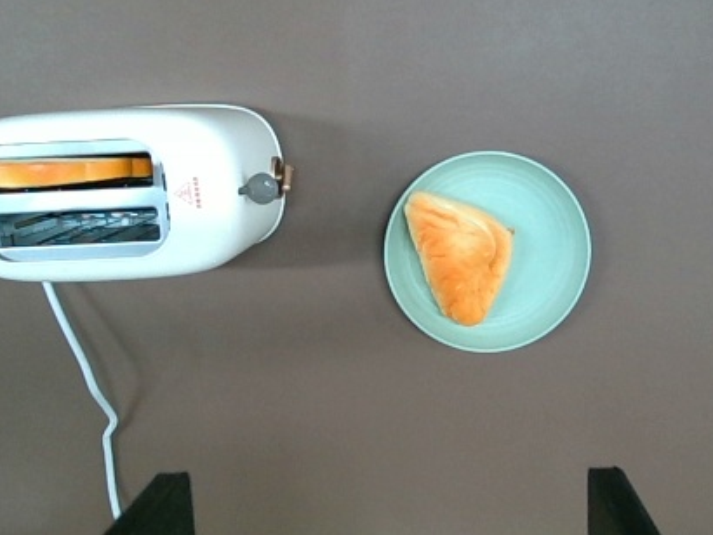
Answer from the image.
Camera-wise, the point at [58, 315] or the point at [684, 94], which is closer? the point at [684, 94]
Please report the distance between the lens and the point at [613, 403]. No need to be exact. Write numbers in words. six hundred seventy-five millimetres
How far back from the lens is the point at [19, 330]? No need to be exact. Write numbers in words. seven hundred forty-one millimetres
